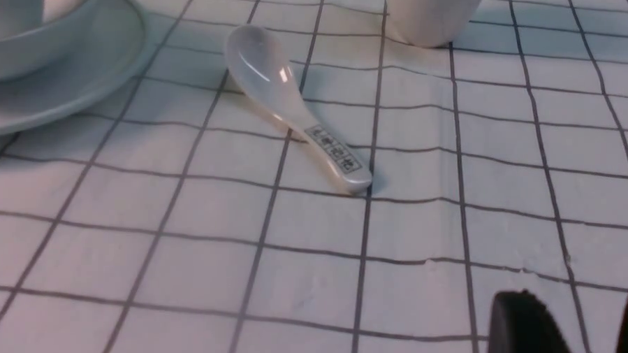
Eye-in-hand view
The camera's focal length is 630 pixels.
Would you say pixel [246, 124] sits under 50 cm away from the camera? (yes/no)

yes

How far from the camera would you say pixel [300, 304] is in cm? Just the number.

27.3

In this picture, how far from the camera is pixel [55, 9] in cm? Just the number.

41.3

Compared to pixel [272, 251], how much farther from the lens is pixel [515, 121] in cm? Just the number.

8.0

Are the camera and pixel [320, 198] separated by more than 40 cm? (yes/no)

no

